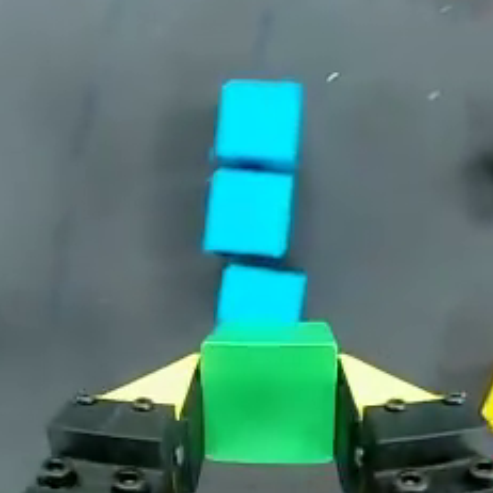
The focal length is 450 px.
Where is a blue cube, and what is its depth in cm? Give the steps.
Position in the image: (250, 201)
Edge pixels: (244, 255), (253, 170)
Size in pixels = sqrt((253 - 244)^2 + (255 - 170)^2) = 85 px
Real size ≈ 3.3 cm
Depth = focal length * real size / size in pixels = 450 * 3.3 / 85 = 17.5 cm
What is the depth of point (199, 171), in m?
0.206
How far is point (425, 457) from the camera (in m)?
0.063
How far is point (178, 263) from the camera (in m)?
0.200
